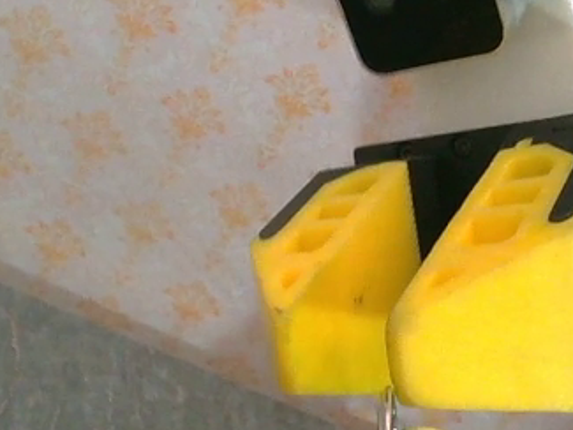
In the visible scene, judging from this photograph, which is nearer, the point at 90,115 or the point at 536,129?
the point at 536,129

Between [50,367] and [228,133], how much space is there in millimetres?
251

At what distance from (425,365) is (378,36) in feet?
0.334

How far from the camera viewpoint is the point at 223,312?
0.716 metres

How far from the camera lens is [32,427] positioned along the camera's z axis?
0.570 metres

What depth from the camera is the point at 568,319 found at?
0.350 ft

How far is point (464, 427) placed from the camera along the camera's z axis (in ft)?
2.416

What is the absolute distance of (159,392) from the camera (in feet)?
2.124

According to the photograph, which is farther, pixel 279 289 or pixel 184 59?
pixel 184 59

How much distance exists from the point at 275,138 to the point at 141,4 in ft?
0.502

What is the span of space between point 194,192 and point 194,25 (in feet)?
0.507

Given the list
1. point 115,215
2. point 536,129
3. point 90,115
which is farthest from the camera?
point 115,215

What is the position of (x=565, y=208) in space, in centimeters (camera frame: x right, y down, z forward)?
(4.8, -0.1, 11.4)

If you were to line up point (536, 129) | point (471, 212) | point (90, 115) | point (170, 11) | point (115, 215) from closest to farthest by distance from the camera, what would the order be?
point (471, 212), point (536, 129), point (170, 11), point (90, 115), point (115, 215)

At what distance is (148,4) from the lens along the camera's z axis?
1.898 feet

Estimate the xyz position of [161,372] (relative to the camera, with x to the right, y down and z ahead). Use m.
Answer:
(-0.115, 0.147, 0.668)

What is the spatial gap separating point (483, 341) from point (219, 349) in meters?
0.653

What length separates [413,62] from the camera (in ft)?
0.586

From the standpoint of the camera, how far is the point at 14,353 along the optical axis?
0.619 meters

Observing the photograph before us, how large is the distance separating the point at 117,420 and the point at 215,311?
15.1cm

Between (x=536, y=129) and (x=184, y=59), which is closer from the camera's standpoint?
(x=536, y=129)

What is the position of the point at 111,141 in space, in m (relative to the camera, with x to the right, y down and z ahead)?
(-0.153, -0.065, 0.644)

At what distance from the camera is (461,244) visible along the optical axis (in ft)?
0.391
